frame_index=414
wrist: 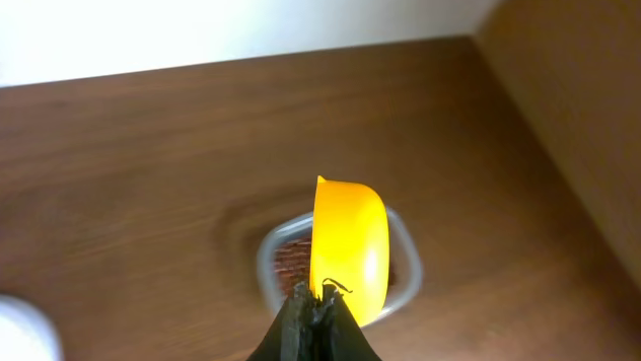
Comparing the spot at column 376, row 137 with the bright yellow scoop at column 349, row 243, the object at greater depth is the spot at column 376, row 137.
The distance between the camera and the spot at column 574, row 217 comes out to 527 mm.
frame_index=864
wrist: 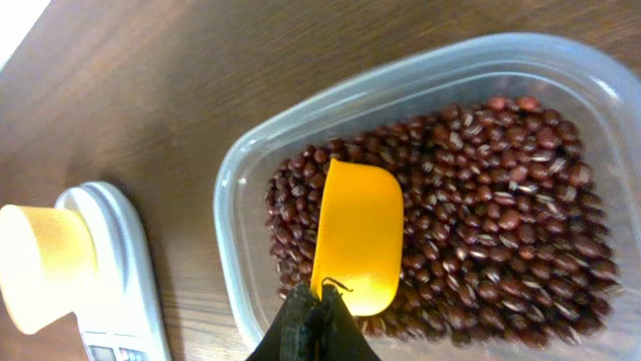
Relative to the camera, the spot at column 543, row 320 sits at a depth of 115 mm.
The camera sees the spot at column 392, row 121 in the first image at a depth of 528 mm.
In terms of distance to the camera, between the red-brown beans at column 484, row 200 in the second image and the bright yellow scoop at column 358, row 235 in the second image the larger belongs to the red-brown beans.
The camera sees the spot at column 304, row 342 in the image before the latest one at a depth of 69 mm.
